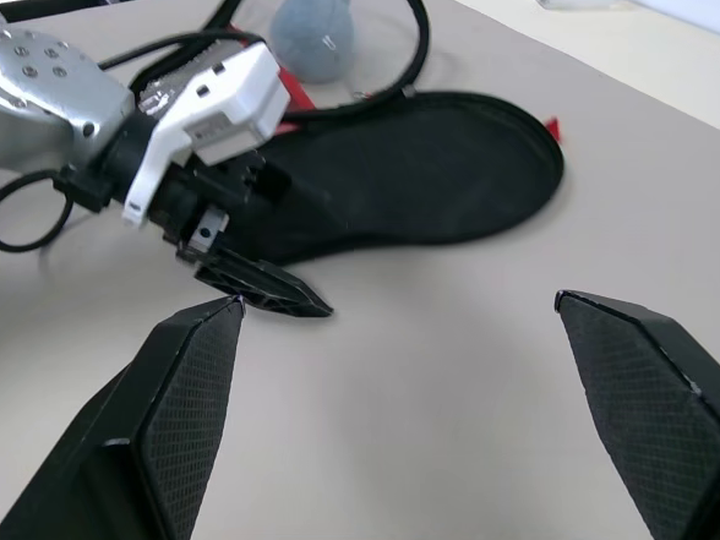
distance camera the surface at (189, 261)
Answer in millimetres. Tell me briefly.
The distance between the lens and the surface at (189, 261) is 261 mm.
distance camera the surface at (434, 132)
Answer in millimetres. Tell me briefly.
The distance between the lens and the surface at (434, 132) is 368 mm.
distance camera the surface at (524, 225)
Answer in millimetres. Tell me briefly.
The distance between the lens and the surface at (524, 225) is 316 mm.
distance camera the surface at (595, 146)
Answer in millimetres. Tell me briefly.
The distance between the lens and the surface at (595, 146) is 374 mm.
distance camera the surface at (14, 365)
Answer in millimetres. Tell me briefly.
The distance between the lens and the surface at (14, 365) is 251 mm.
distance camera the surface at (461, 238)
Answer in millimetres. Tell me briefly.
The distance between the lens and the surface at (461, 238) is 305 mm.
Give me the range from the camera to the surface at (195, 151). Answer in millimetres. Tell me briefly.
From where the picture was taken, the surface at (195, 151) is about 225 mm away.
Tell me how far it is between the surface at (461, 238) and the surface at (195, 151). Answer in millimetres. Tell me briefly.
Going straight from the surface at (461, 238) to the surface at (195, 151) covers 166 mm.
